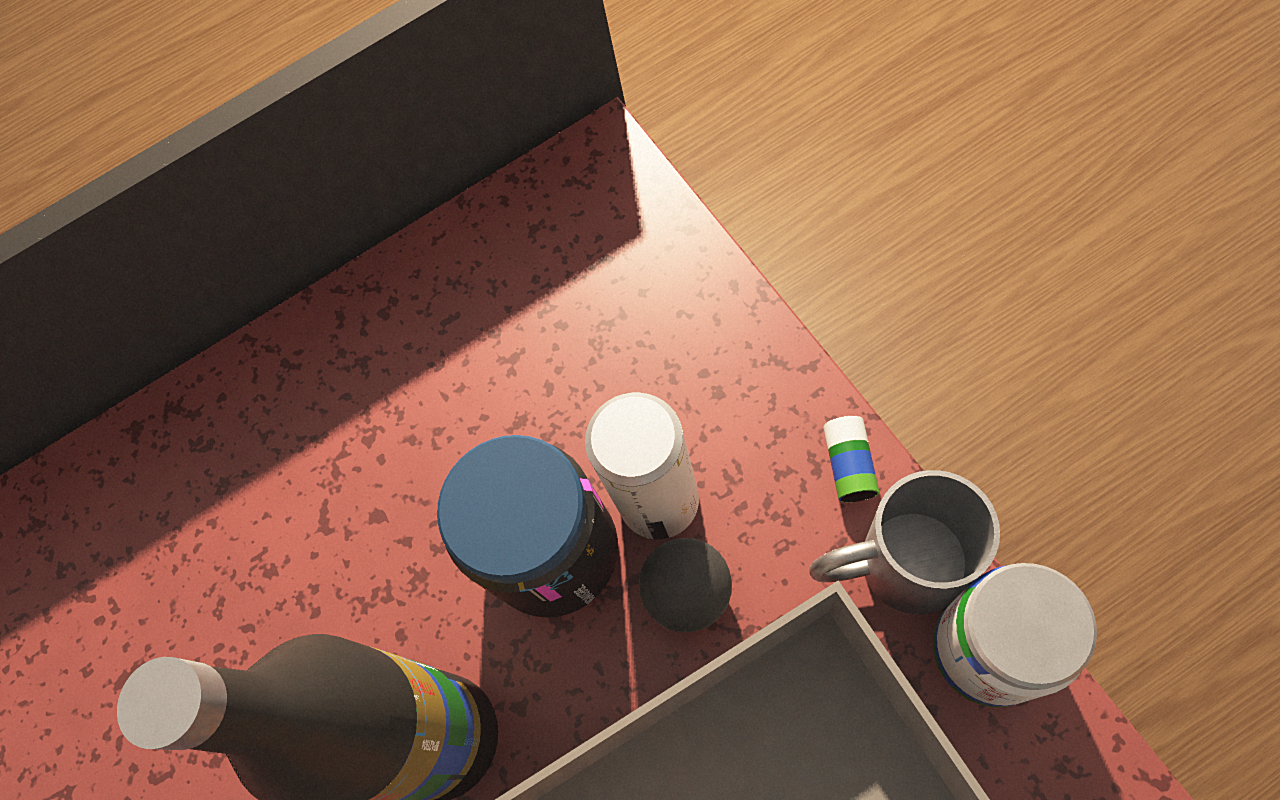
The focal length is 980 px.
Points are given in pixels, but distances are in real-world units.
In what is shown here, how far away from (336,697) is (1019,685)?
0.324 m

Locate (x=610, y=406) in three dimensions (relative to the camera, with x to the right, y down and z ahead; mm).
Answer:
(-16, 4, 530)

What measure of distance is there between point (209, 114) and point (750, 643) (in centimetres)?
45.9

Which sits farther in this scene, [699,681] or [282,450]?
[282,450]

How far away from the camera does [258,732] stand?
370mm

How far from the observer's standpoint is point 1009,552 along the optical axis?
129.9 cm

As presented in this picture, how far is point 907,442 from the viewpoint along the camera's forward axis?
1.370 m

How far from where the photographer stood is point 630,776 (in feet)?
1.919

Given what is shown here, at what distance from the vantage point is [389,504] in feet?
2.197

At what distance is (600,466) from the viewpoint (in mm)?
520

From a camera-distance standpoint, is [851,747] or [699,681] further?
[851,747]

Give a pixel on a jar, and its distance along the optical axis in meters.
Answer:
(1015, 635), 0.489 meters

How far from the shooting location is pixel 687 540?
0.590 m

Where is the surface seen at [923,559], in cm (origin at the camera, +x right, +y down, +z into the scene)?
(17.6, 9.9, 60.8)

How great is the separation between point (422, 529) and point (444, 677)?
0.445 feet

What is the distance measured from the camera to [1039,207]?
1474 mm

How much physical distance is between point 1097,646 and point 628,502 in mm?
944

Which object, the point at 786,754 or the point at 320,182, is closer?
the point at 786,754

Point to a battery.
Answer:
(851, 459)
